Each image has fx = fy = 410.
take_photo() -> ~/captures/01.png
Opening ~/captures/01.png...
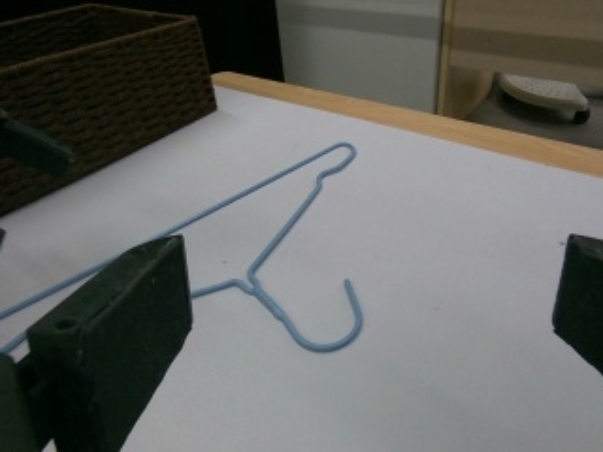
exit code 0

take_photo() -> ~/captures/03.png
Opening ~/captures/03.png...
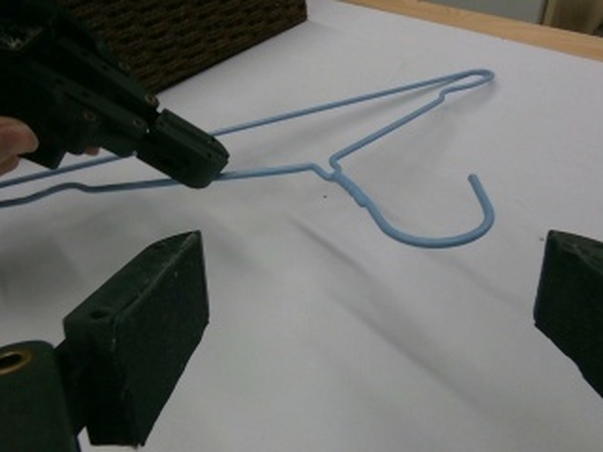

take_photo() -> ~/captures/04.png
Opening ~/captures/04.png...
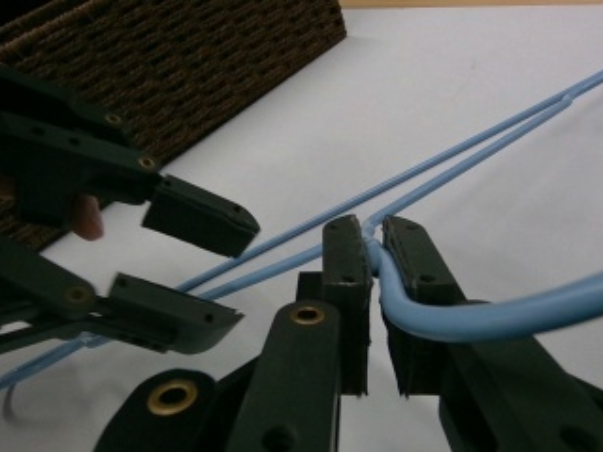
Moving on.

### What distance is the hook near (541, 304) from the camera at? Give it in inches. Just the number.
2.0

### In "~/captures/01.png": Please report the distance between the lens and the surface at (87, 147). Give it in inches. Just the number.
18.1

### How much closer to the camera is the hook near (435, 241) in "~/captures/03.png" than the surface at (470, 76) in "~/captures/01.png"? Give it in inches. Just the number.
53.3

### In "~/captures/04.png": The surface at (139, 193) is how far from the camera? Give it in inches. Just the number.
6.2

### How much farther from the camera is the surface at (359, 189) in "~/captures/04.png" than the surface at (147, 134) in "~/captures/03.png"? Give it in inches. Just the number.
1.3

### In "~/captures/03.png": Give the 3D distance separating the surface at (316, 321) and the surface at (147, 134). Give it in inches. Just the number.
4.8

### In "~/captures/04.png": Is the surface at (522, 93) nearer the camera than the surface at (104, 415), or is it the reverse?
surface at (104, 415)

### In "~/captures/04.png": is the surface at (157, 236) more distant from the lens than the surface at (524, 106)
yes

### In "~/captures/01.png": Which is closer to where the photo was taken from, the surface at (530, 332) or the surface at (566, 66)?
surface at (530, 332)

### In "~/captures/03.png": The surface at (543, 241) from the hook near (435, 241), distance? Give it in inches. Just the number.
2.3

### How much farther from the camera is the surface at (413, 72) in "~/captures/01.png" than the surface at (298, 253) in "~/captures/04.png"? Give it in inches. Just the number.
49.2

